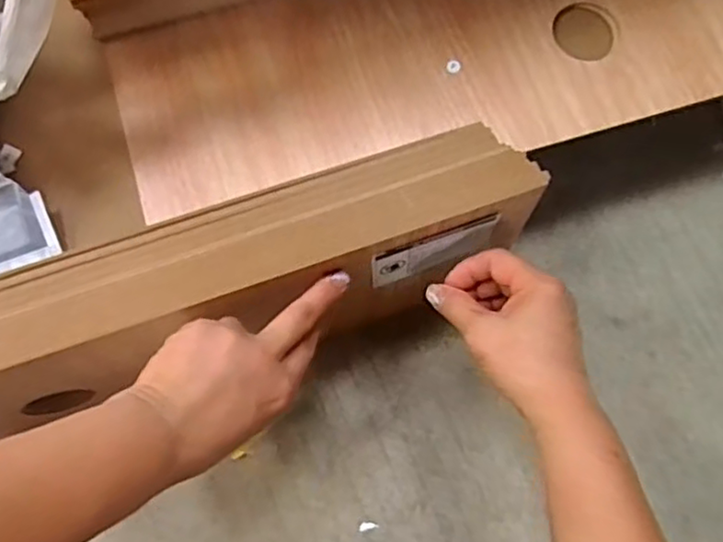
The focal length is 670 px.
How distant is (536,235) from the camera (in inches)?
24.52

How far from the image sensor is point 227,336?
1.192ft

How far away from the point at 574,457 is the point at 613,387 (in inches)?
9.69

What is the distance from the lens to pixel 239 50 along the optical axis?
0.51 meters

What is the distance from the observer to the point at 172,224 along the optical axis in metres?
0.41

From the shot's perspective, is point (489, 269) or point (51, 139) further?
point (51, 139)

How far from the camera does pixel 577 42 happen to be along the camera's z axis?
0.53 metres

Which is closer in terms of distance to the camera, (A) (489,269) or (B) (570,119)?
(A) (489,269)

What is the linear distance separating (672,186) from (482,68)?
0.24m

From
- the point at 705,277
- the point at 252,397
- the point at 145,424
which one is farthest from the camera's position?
the point at 705,277

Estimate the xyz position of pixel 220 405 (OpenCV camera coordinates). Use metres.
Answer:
(-0.075, 0.071, 0.349)

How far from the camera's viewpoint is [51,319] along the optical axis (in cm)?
39.2

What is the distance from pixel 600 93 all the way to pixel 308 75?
222 mm

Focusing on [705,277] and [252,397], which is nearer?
[252,397]

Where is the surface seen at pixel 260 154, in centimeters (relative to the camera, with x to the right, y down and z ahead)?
(-7.6, -8.7, 49.1)

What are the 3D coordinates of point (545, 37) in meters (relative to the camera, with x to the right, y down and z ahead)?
(0.142, -0.183, 0.530)

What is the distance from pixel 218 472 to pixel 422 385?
18.8cm

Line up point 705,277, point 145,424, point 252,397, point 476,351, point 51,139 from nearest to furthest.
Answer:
point 145,424, point 252,397, point 476,351, point 51,139, point 705,277

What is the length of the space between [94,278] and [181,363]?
0.09 meters

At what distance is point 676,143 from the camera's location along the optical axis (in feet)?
2.07

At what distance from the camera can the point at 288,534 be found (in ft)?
1.78

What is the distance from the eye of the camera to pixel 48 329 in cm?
39.2

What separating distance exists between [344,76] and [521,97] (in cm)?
13.5
